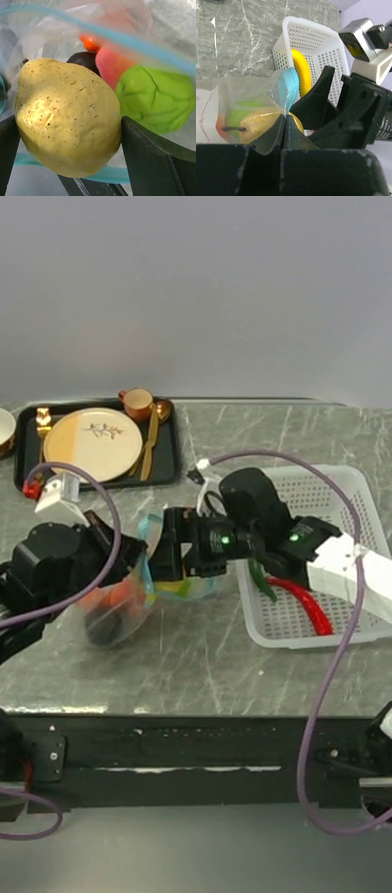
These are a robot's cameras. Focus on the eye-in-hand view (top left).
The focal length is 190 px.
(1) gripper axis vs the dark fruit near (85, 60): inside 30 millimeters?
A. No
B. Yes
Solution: A. No
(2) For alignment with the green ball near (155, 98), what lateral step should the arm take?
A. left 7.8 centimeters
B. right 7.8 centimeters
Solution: B. right 7.8 centimeters
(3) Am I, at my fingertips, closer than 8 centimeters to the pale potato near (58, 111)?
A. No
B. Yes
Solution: B. Yes
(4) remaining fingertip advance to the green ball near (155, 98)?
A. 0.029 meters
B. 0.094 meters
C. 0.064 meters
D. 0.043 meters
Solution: A. 0.029 meters
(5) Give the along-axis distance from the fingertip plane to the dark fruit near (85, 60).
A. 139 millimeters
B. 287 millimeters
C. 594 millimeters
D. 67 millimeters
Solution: A. 139 millimeters
